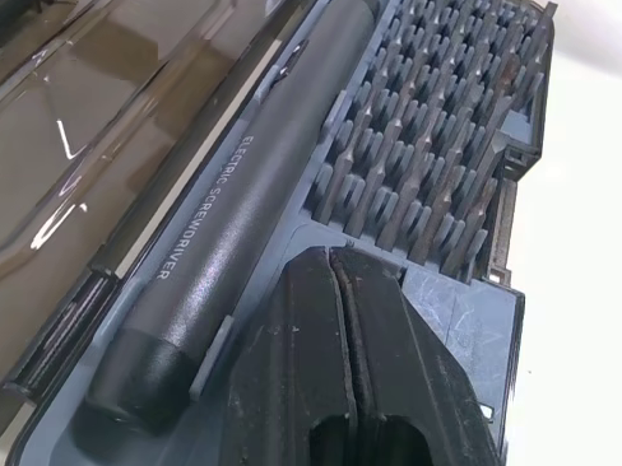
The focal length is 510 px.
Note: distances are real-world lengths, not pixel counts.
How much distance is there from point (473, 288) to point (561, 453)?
0.042 m

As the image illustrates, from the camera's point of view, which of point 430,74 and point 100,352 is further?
point 430,74

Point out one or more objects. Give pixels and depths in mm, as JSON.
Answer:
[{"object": "grey screwdriver", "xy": [255, 186], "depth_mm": 127}]

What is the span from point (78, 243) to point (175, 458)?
52mm

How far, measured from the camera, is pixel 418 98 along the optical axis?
16.9 centimetres

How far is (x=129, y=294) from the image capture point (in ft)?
0.334

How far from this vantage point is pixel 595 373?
12.8 centimetres

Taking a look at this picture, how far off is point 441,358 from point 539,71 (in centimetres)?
15.7

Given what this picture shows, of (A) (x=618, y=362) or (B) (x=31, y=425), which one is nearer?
(B) (x=31, y=425)

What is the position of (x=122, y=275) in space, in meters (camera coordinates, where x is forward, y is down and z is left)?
(0.104, 0.009, 0.039)

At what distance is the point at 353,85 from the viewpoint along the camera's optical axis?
16.5 centimetres

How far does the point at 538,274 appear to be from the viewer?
5.28 inches

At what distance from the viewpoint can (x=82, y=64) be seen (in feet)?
0.484

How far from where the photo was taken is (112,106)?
13.9 centimetres

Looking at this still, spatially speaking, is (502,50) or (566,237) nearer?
(566,237)

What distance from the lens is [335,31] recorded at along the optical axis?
0.574 ft

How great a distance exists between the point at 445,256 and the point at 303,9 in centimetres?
10.0

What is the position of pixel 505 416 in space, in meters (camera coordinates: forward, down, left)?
(0.125, 0.045, -0.047)
